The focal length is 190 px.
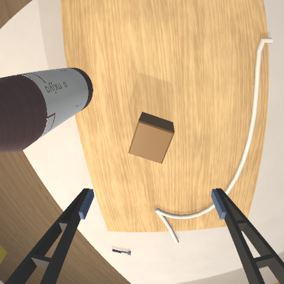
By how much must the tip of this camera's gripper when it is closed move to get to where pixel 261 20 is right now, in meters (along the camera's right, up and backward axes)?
(0.126, 0.167, -0.048)

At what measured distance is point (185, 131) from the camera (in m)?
0.217

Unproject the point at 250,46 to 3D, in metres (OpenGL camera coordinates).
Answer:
(0.119, 0.106, -0.169)

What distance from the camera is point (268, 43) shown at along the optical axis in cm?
16.4

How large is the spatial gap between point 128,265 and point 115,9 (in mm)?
434

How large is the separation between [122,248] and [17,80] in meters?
0.323

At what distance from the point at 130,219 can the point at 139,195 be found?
54 mm

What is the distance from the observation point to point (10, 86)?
9.5 centimetres

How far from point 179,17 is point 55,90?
0.142 metres

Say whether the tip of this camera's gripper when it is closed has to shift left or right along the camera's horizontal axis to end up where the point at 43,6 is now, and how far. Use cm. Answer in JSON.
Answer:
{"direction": "left", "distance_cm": 13.0}

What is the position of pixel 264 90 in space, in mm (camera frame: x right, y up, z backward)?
(142, 60, -186)

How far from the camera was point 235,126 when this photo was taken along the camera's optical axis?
20.7cm

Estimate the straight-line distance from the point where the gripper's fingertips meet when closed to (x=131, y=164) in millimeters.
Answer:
137

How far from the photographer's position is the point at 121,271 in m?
0.358

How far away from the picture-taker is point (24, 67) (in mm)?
205

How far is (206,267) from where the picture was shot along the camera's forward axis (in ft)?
1.073

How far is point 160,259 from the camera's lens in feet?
1.058

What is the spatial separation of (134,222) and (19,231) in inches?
71.77

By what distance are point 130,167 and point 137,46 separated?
145 millimetres

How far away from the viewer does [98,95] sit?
0.211 metres

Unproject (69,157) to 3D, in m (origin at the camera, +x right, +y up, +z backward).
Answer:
(-0.100, -0.022, -0.250)
